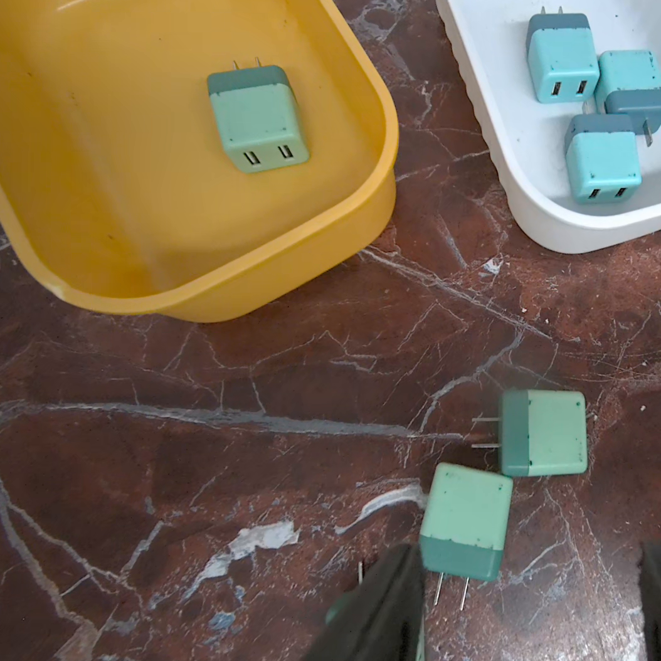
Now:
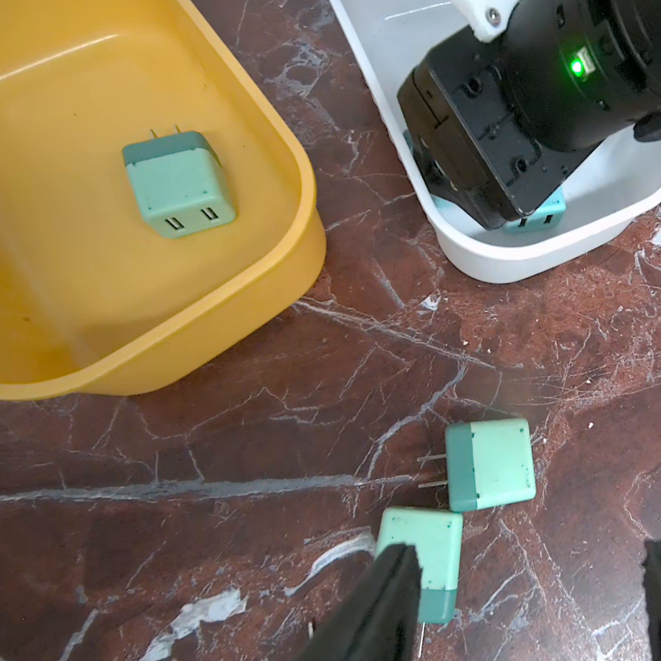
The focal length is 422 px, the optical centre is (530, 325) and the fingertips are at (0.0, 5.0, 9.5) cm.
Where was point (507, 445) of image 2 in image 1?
[562, 417]
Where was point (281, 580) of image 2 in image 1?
[332, 518]
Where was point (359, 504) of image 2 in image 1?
[410, 456]
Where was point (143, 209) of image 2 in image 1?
[225, 140]
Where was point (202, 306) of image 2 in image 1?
[281, 244]
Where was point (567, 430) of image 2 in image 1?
[619, 410]
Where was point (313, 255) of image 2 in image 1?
[386, 204]
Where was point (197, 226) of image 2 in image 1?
[272, 163]
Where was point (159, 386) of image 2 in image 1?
[229, 318]
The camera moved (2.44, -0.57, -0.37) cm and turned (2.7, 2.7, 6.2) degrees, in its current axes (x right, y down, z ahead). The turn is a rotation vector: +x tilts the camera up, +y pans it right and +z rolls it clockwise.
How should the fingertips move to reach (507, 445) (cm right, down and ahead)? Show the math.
Same point in image 1: (562, 417)
Lens distortion: small
With the camera's turn undone = (562, 417) rotated by (-2.7, -2.7, -6.2) degrees = (553, 435)
Parallax in x = 553 − 507 = 46 px
Pixels from centre = 553 − 530 = 23 px
Depth = (focal length × move right − pixels from centre × move ahead) ÷ parallax = (422 × 2.44 − 23 × (-0.37)) ÷ 46 = (1029.68 − (-8.51)) ÷ 46 = 1038.19 ÷ 46 = 22.6 cm
Right of the camera ≈ -1.2 cm
Down from the camera ≈ 6.0 cm
From the fingertips = (right, down, depth) − fingertips = (-1.2, 6.0, 22.6) − (0.0, 5.0, 9.5) = (-1.2, 1.0, 13.1) cm
Would closing now pinch that exact spot? no
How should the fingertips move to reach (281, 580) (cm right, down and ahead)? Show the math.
Same point in image 1: (332, 518)
Lens distortion: small
With the camera's turn undone = (332, 518) rotated by (-2.7, -2.7, -6.2) degrees = (326, 570)
Parallax in x = 326 − 281 = 45 px
Pixels from centre = 326 − 530 = -204 px
Depth = (focal length × move right − pixels from centre × move ahead) ÷ parallax = (422 × 2.44 − (-204) × (-0.37)) ÷ 45 = (1029.68 − 75.48) ÷ 45 = 954.2 ÷ 45 = 21.2 cm
Right of the camera ≈ -12.5 cm
Down from the camera ≈ 12.0 cm
From the fingertips = (right, down, depth) − fingertips = (-12.5, 12.0, 21.2) − (0.0, 5.0, 9.5) = (-12.5, 7.0, 11.7) cm
Would closing now pinch that exact spot? no
